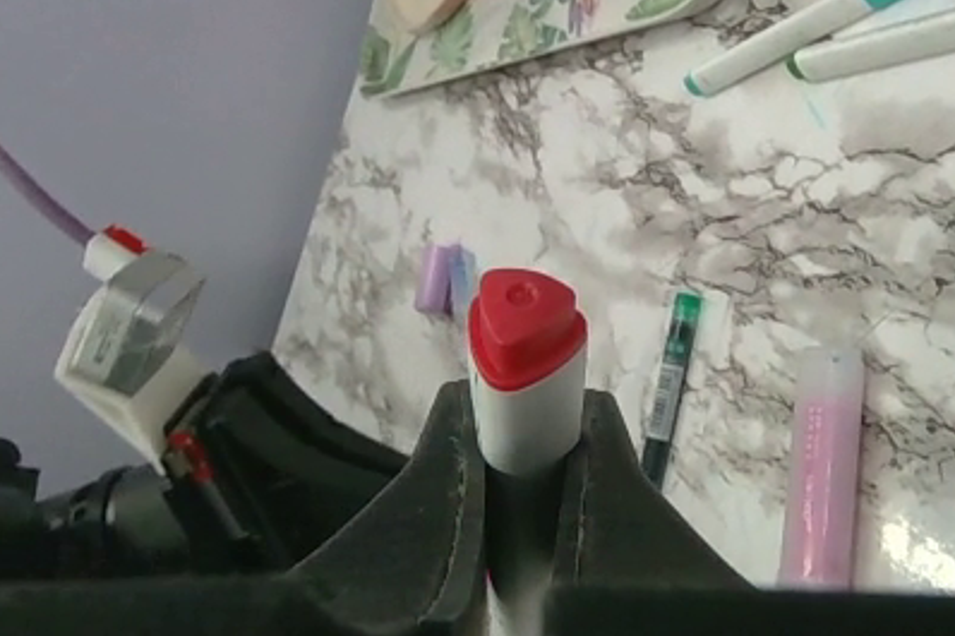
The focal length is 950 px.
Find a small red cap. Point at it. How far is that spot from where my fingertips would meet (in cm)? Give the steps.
Where the fingertips would meet: pixel (541, 410), depth ~ 14.9 cm
Small red cap: pixel (529, 330), depth ~ 9.8 cm
Forward = object depth - fingertip depth = 9.8 - 14.9 = -5.1 cm
Right of the fingertips ~ 0.1 cm
Down from the fingertips ~ -1.5 cm
Total distance = sqrt(forward**2 + right**2 + down**2) = sqrt((-5.1)**2 + 0.1**2 + (-1.5)**2) = 5.3 cm
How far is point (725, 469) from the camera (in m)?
0.35
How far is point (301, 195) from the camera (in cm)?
85.6
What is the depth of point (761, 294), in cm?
35.1
